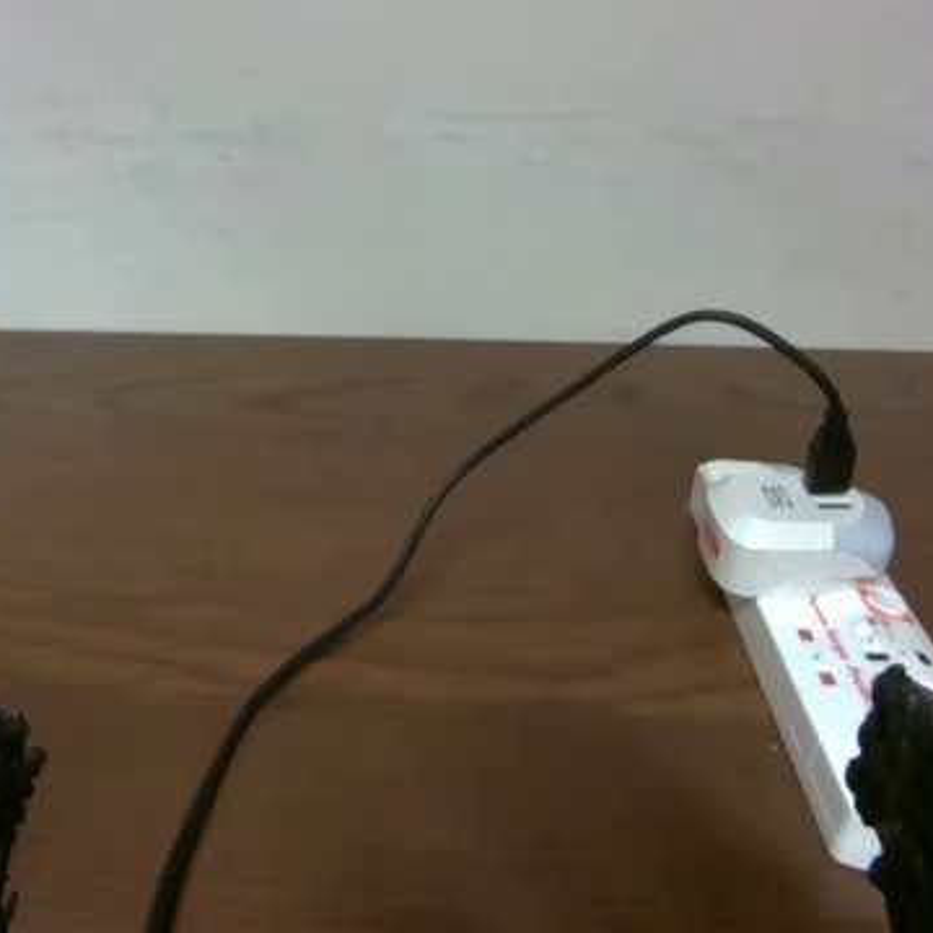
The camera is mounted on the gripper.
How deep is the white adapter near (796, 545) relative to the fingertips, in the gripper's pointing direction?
8.1 inches.
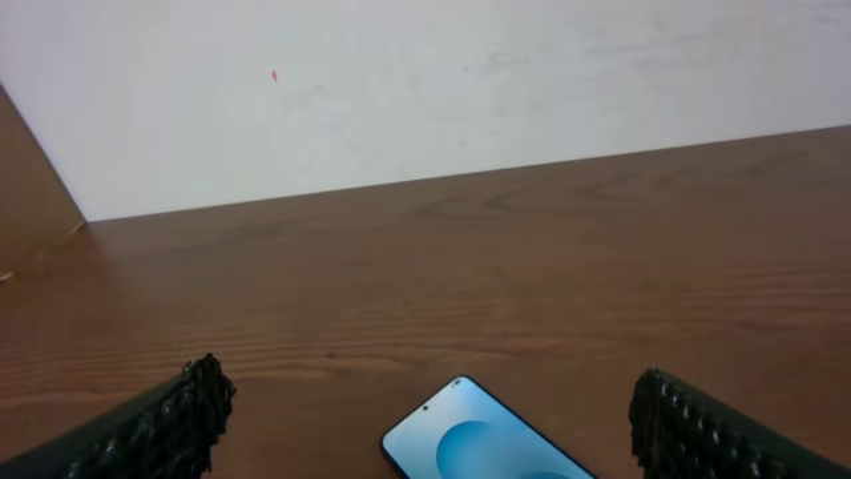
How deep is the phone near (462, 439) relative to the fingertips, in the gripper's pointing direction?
4.2 inches.
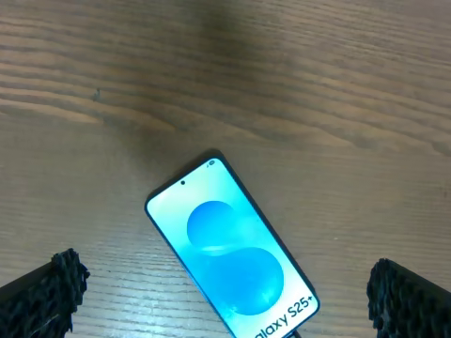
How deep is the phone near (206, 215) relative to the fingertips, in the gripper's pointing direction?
5.3 inches.
